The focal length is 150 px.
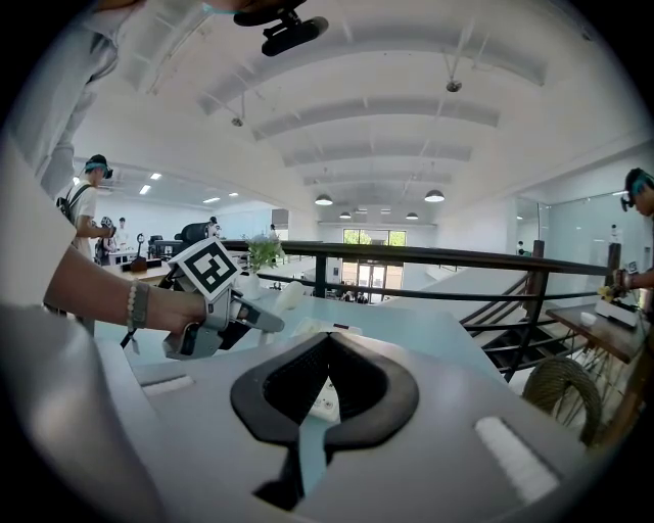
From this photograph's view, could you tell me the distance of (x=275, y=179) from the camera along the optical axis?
456.7 cm

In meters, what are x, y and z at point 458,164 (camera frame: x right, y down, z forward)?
(3.680, -2.636, 3.192)

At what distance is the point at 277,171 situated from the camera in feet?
14.75

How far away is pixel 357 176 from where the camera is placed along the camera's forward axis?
4867 mm

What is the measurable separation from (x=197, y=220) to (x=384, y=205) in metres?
7.82

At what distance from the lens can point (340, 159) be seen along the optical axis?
4.10 meters

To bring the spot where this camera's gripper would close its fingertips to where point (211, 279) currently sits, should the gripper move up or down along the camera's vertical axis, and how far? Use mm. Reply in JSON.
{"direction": "up", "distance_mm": 26}

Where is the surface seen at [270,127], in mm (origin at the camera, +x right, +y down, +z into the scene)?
(-1371, -3084, 2857)

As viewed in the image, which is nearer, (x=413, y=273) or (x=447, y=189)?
(x=447, y=189)

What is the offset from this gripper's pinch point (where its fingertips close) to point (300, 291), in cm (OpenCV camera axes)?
(-4.9, 1.6, 20.2)

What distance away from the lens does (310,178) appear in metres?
5.31

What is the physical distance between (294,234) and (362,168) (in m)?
3.50

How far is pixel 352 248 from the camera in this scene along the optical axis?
0.77 meters

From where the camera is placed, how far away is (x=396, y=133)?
9.619ft

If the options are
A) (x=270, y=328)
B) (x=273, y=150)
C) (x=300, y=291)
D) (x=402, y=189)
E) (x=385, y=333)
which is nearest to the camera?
(x=270, y=328)

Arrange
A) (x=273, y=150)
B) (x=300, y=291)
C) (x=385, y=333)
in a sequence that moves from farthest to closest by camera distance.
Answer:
(x=273, y=150), (x=385, y=333), (x=300, y=291)

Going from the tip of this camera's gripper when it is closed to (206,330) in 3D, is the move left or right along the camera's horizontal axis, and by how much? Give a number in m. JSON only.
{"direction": "left", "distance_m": 0.152}

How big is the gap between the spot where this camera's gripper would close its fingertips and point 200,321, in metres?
0.17

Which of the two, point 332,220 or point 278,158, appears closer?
point 278,158

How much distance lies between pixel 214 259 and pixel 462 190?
5.66 m

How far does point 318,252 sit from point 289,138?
4160 millimetres

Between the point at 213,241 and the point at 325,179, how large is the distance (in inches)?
225.09

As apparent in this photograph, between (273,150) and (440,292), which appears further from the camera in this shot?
(273,150)

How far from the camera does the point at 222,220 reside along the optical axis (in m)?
5.82

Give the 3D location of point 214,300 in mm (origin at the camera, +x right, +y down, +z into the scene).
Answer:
(-143, 54, 163)

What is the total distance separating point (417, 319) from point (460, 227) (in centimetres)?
521.9

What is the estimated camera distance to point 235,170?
3405 millimetres
